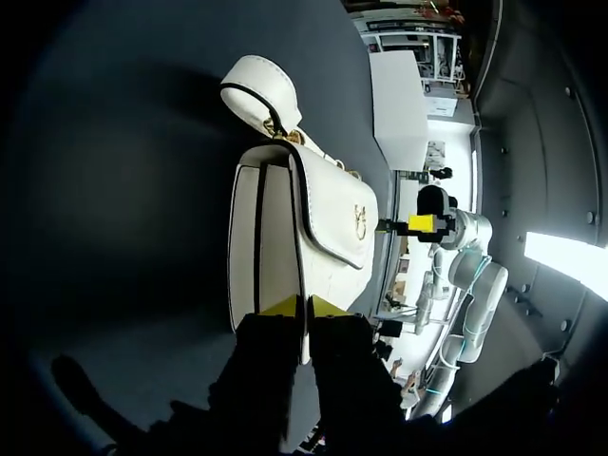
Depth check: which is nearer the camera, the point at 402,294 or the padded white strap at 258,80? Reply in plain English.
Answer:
I'd say the padded white strap at 258,80.
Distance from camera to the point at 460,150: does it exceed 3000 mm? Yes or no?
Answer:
Yes
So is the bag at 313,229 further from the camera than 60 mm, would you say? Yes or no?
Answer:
Yes
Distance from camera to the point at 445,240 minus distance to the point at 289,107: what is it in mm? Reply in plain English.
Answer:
Depth difference is 224 mm.
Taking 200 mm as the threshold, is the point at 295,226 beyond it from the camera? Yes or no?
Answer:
No
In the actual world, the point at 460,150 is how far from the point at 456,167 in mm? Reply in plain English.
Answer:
Around 541 mm, point to point.
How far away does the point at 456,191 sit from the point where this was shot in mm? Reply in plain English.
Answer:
4273 mm, roughly.
